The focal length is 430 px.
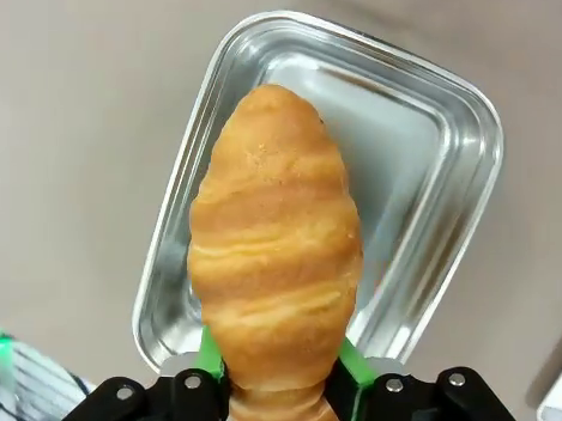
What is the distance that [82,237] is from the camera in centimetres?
26.6

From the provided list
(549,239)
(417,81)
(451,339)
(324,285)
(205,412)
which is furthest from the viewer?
(451,339)

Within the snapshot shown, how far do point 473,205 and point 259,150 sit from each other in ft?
0.34

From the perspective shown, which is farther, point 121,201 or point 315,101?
point 121,201

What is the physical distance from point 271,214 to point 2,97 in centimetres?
24.8

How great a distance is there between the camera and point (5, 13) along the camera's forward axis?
234 mm

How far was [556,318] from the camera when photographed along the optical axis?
0.755ft

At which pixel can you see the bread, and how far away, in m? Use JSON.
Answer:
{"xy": [276, 256], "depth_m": 0.109}

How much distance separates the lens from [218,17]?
0.22 metres

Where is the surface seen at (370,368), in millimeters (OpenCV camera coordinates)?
(25, 44, 114)

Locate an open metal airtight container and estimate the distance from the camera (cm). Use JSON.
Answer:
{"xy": [434, 160], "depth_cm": 21.1}

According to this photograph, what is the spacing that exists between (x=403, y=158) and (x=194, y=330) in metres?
0.15

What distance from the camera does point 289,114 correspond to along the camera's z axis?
4.27 inches

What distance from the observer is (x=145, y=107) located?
23.6cm

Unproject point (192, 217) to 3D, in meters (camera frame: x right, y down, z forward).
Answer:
(-0.024, 0.002, 0.116)

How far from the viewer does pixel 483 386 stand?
97 millimetres

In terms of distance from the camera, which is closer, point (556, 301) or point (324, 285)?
point (324, 285)

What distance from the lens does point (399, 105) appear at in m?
0.21

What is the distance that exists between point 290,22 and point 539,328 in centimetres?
23.0
